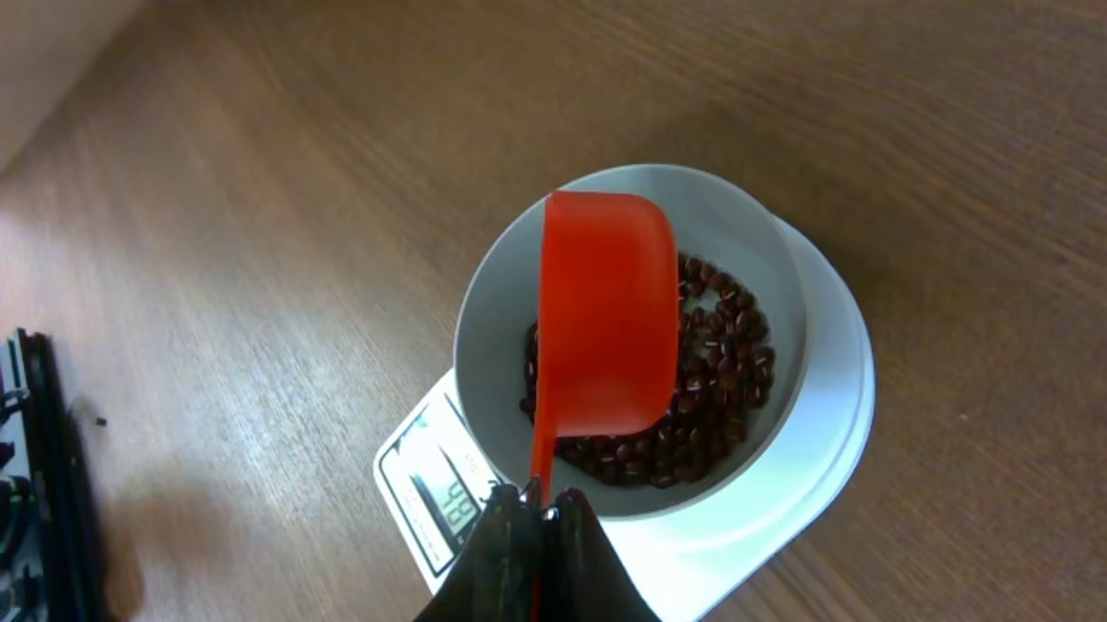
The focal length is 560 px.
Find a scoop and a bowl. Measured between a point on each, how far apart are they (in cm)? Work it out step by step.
Scoop: at (609, 310), depth ≈ 10.1 cm
Bowl: at (723, 227), depth ≈ 19.8 cm
Offset in the image plane ≈ 5.9 cm
Depth offset = 19.8 - 10.1 = 9.7 cm
Total distance = sqrt(offset in the image plane^2 + depth offset^2) = sqrt(5.9^2 + 9.7^2) = 11.4 cm
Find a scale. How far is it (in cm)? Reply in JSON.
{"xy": [713, 541], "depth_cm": 19.6}
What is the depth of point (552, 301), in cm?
10.1
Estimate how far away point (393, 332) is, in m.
0.338
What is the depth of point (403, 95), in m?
0.415
